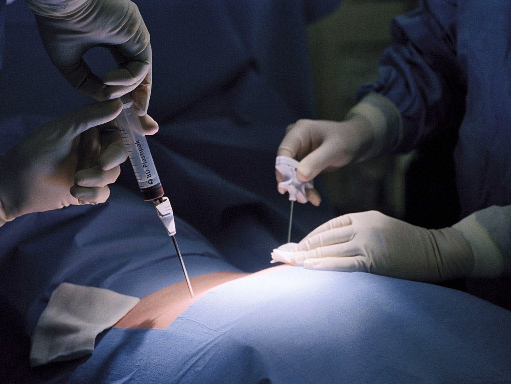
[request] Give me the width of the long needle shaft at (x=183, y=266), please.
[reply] 0.3 centimeters.
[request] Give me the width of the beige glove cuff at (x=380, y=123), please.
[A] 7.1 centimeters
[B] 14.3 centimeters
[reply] [A] 7.1 centimeters
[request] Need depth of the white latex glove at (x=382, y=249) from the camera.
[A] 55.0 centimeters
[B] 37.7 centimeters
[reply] [A] 55.0 centimeters
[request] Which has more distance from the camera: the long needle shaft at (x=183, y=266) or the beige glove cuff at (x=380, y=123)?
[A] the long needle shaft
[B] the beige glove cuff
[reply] [B] the beige glove cuff
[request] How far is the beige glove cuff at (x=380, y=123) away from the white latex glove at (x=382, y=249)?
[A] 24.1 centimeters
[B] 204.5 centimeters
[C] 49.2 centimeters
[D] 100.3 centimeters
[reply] [A] 24.1 centimeters
